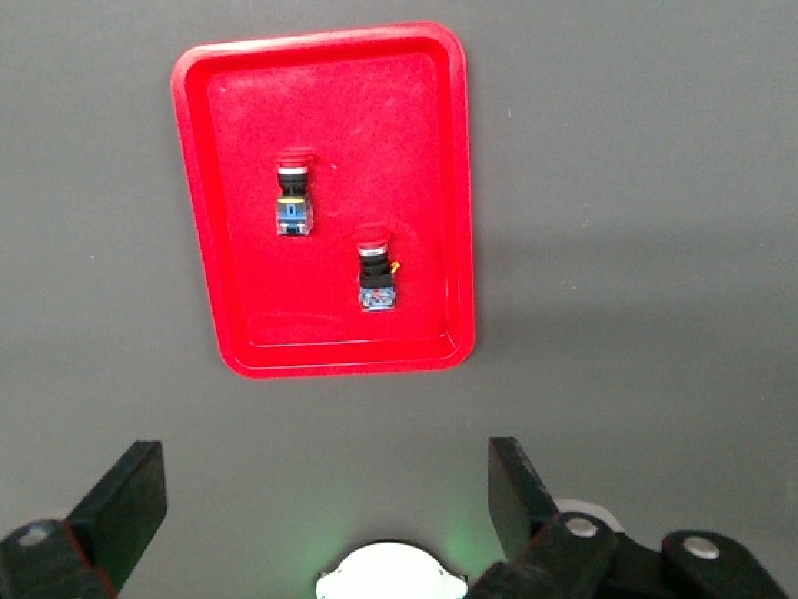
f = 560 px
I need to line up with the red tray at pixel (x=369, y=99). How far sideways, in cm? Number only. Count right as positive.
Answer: 1.6
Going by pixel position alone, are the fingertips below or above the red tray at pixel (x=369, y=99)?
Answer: below
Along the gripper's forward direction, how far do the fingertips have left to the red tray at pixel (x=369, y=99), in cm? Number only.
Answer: 37.1
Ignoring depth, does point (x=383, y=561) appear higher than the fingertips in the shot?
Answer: no
